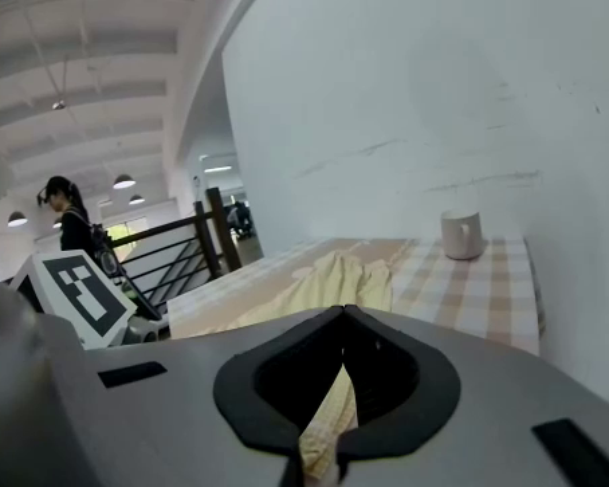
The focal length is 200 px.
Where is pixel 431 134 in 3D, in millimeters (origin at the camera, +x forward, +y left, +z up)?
(377, -298, 254)

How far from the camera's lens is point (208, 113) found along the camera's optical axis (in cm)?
205.2

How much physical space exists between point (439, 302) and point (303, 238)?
2.379 ft

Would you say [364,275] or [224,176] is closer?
[364,275]

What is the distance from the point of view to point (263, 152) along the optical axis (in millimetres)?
979

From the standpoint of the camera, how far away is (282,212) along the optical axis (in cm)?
101.9

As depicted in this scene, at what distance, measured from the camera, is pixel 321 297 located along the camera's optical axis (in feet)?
1.264

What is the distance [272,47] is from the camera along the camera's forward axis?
2.190 ft

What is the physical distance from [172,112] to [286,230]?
3.355m

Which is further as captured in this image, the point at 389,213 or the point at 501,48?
the point at 389,213

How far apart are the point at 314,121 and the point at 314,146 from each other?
0.308ft

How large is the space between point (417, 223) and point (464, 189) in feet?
0.514

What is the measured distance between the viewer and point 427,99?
1.135ft

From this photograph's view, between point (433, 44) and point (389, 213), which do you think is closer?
point (433, 44)

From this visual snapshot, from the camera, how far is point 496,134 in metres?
0.265

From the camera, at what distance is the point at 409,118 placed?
0.399 m

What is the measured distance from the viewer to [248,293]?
1.708 ft

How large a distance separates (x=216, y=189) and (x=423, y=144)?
2269 millimetres

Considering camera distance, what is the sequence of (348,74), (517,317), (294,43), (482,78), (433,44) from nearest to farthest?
(517,317) < (482,78) < (433,44) < (348,74) < (294,43)

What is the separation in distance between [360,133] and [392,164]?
0.465 feet

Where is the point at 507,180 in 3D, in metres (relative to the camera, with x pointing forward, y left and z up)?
(0.284, -0.424, 0.117)

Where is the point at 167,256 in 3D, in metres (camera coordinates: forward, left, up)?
(2.908, 2.075, -0.257)

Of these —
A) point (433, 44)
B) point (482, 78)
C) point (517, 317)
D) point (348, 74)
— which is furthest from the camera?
point (348, 74)
